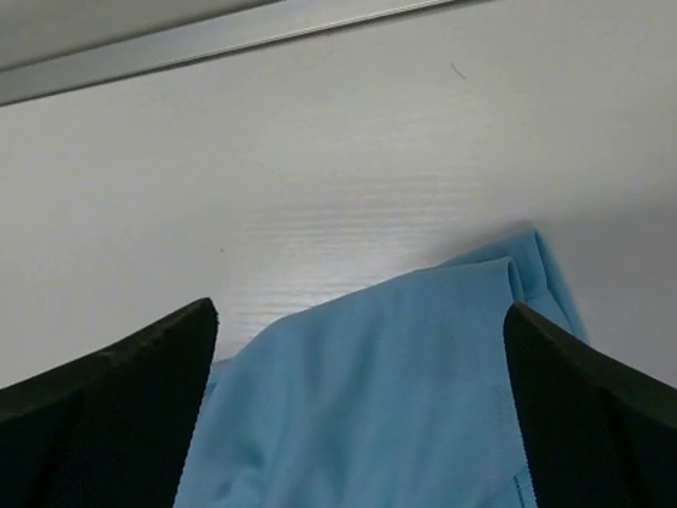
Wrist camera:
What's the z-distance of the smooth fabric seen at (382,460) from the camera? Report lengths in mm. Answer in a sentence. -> Looking through the camera, the smooth fabric seen at (382,460) is about 267 mm away.
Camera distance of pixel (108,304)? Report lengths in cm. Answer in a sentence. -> Pixel (108,304) lies at roughly 33.0 cm from the camera.
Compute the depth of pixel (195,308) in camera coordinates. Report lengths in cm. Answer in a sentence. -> From the viewpoint of this photo, pixel (195,308) is 14.0 cm away.
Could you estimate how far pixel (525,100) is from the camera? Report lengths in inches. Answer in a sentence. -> In this image, the depth of pixel (525,100) is roughly 9.4 in.
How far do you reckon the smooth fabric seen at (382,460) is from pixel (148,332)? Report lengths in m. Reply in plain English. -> Straight-line distance, the smooth fabric seen at (382,460) to pixel (148,332): 0.179 m.
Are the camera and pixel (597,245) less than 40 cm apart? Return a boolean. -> true
